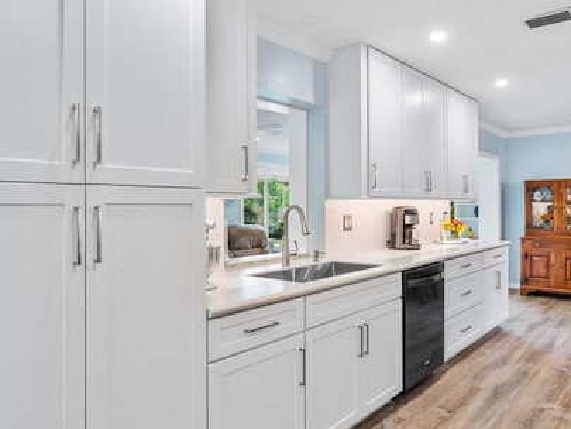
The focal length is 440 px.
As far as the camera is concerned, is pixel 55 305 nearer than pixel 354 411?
Yes

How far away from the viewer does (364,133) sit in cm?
314

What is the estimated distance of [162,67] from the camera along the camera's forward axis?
1.58 metres

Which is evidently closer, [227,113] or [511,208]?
[227,113]

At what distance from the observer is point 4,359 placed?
128 cm

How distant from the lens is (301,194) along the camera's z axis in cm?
333

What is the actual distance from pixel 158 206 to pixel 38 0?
672 mm

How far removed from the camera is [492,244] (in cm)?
411

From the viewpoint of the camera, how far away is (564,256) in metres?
5.50

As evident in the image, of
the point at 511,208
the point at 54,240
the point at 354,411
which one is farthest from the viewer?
the point at 511,208

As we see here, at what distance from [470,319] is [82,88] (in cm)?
341

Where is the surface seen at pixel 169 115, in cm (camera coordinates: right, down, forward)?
(-40, -35, 160)

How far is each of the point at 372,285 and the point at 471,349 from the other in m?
1.88

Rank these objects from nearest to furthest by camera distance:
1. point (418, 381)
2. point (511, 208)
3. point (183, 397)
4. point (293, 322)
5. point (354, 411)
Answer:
point (183, 397)
point (293, 322)
point (354, 411)
point (418, 381)
point (511, 208)

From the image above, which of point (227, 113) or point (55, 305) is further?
point (227, 113)

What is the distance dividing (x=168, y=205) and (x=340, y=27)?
1.91m

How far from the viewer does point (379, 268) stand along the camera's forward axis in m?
2.64

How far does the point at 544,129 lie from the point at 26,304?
6651 mm

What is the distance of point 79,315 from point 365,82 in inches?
97.3

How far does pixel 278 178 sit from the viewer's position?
320 centimetres

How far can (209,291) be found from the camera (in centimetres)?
210

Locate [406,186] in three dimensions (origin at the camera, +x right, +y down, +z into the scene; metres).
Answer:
(1.01, -0.23, 3.57)

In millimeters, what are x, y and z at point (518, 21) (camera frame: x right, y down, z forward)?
(1489, -1234, 2656)
